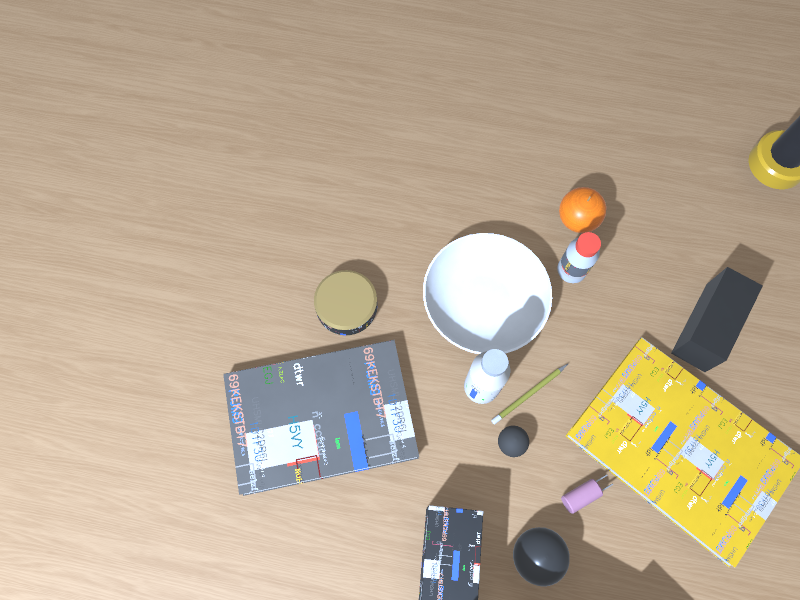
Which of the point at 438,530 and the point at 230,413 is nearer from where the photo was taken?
the point at 438,530

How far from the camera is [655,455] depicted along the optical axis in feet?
2.960

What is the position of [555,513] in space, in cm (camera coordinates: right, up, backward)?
(19.7, -27.0, -89.5)

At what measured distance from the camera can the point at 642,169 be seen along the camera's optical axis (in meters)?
1.053

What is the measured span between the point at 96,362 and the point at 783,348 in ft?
3.060

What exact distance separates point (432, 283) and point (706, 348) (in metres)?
0.361

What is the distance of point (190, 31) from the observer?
1130mm

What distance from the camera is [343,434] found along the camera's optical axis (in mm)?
902

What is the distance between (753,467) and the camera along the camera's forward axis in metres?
0.898

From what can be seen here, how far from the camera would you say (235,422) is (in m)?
0.906

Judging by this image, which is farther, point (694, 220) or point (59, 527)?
point (694, 220)

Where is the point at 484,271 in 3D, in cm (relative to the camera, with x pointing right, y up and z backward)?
(11.9, 4.0, -99.5)

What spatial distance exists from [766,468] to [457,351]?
417 millimetres

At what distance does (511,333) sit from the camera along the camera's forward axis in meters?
0.959

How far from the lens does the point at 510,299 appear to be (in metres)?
0.982

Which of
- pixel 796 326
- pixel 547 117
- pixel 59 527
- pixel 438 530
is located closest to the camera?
pixel 438 530

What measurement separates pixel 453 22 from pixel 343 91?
217 mm
